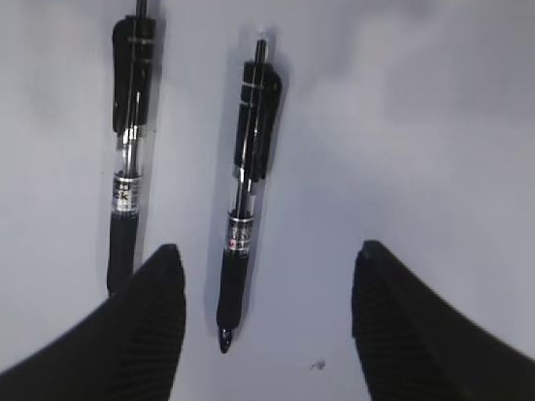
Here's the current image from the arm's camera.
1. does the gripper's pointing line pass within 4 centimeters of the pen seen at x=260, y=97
yes
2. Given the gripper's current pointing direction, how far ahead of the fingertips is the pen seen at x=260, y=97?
Close to 8.0 centimeters.
